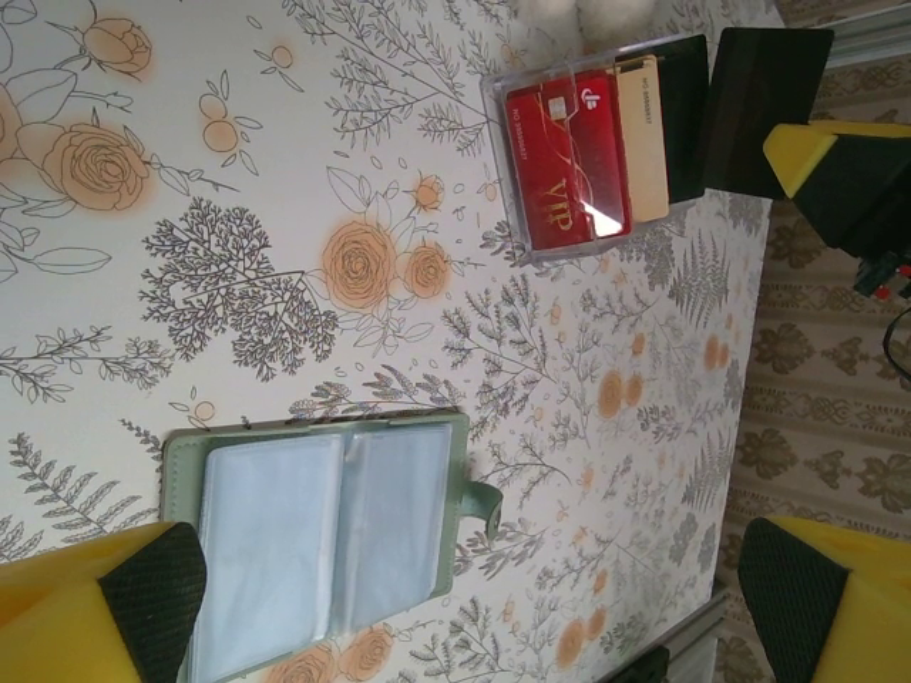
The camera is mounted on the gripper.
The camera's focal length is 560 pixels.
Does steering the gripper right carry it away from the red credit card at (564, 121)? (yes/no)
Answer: no
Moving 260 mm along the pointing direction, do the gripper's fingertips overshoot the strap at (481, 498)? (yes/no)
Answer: yes
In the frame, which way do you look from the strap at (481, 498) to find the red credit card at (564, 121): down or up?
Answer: up
